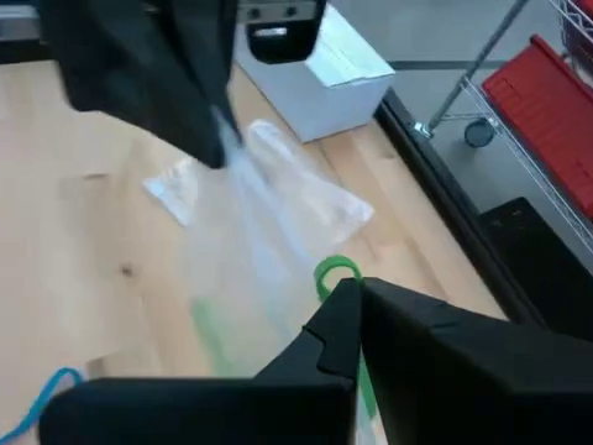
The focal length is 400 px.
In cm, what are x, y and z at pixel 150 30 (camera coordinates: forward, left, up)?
(13.6, 4.9, 6.4)

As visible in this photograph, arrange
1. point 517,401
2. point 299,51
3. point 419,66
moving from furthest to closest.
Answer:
point 419,66 > point 299,51 > point 517,401

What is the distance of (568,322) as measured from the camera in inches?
23.60

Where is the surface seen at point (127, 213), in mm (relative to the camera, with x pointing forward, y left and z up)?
(341, 140, 8)

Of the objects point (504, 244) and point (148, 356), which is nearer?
point (148, 356)

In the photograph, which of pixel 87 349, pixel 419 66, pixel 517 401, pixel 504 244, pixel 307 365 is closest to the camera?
pixel 517 401

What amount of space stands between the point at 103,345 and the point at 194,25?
228 mm

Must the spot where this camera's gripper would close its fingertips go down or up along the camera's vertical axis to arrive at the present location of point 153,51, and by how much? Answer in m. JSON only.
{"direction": "up", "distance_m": 0.075}

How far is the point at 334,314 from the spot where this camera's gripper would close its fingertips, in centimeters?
2.9

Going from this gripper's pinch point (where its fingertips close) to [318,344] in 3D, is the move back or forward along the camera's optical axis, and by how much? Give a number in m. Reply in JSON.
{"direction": "back", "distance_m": 0.040}

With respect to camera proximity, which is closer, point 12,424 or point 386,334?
point 386,334

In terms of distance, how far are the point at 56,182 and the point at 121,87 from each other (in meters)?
0.227

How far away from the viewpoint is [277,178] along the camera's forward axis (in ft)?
1.326

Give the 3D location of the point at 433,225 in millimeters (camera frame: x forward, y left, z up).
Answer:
(430, -150, -3)

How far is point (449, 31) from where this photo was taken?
236.6 centimetres

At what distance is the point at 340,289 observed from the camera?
0.309ft

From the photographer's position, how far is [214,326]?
30.7cm

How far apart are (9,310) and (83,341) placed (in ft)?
0.173

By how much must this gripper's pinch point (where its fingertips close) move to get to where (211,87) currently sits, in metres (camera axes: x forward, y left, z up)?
(0.027, 0.045, 0.064)

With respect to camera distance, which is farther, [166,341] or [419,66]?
[419,66]

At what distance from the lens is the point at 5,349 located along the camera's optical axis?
0.867ft

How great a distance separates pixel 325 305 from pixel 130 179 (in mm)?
317

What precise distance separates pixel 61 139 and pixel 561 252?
763 millimetres

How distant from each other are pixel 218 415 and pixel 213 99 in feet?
0.377

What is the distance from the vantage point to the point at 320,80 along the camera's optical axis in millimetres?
385

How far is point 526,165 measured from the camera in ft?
3.973

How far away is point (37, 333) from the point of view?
27.4 cm
